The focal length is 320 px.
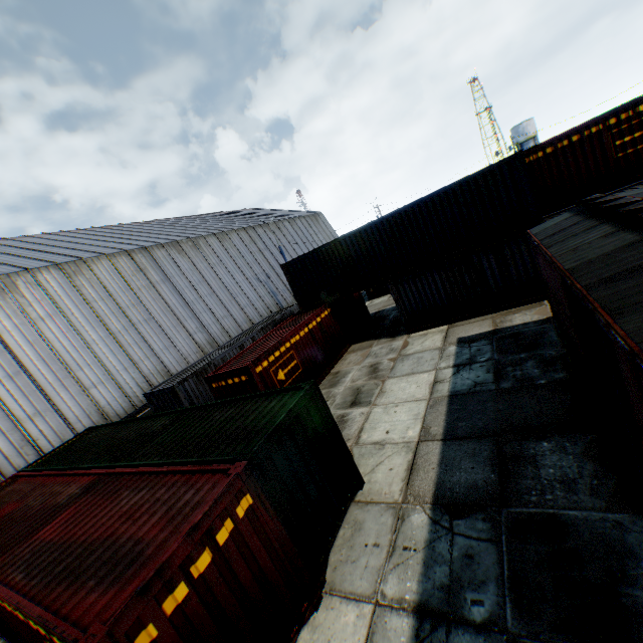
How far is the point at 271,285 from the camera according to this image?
105 feet

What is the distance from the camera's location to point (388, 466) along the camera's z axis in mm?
8250

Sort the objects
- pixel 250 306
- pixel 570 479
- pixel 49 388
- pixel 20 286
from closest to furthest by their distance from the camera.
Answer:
1. pixel 570 479
2. pixel 49 388
3. pixel 20 286
4. pixel 250 306

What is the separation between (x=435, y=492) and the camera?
271 inches

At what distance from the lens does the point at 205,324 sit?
24.2 metres

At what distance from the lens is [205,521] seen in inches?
175

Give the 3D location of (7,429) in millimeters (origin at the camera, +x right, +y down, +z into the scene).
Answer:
(-13824, 4756, 14156)

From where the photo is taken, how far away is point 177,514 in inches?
195

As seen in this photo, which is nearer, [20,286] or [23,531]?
[23,531]

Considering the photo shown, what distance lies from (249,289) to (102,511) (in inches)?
961

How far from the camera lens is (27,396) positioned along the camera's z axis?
596 inches

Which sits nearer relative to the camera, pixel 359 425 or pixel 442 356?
pixel 359 425

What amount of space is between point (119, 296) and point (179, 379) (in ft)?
27.5

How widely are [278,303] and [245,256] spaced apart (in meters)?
5.59

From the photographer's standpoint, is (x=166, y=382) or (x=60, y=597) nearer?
(x=60, y=597)

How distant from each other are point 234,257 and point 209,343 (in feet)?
32.4

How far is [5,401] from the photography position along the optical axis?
14.5 m

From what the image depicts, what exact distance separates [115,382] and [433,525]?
1816 cm

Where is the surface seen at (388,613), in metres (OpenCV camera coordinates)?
(1.07, 4.66, 5.14)

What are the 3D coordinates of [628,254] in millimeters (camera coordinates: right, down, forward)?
(4688, -1020, 4910)

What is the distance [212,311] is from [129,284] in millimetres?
5954

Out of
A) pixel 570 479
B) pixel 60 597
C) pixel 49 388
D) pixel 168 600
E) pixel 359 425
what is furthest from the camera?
pixel 49 388

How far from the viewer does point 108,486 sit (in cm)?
712
